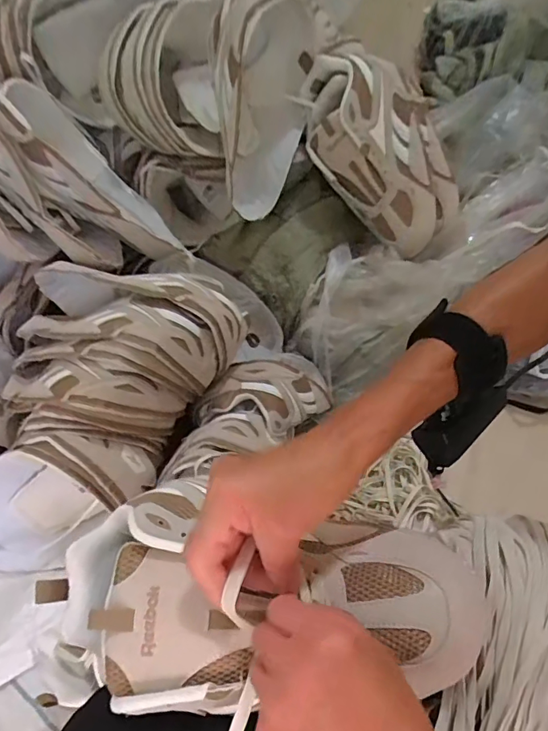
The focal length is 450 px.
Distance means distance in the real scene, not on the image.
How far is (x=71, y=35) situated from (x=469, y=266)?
70.8cm

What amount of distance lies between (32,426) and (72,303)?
0.177 meters

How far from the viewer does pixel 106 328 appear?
0.589 meters

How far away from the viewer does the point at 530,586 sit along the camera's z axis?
0.257 metres

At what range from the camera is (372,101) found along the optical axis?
0.682 meters

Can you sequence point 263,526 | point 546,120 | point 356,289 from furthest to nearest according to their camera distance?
point 546,120
point 356,289
point 263,526

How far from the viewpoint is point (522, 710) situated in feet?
0.702

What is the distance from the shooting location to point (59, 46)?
2.959 ft

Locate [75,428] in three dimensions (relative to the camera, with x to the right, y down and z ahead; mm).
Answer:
(-241, 91, 594)

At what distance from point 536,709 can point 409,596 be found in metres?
0.108

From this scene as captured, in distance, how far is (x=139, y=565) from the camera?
0.259m

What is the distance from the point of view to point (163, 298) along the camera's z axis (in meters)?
0.606

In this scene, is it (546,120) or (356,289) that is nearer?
(356,289)

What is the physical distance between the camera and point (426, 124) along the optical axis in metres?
0.726

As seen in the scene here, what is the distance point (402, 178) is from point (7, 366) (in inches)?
25.59

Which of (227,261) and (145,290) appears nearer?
(145,290)

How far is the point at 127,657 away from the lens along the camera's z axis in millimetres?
231

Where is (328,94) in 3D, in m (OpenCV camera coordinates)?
(0.085, -0.344, 0.709)

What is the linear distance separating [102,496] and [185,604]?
0.380 metres

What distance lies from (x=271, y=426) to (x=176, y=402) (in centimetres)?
13.6

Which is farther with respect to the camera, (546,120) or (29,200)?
(546,120)

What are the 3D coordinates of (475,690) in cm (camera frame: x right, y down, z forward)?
(13.1, 21.2, 23.7)

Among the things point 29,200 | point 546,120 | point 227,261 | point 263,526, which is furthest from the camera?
point 546,120
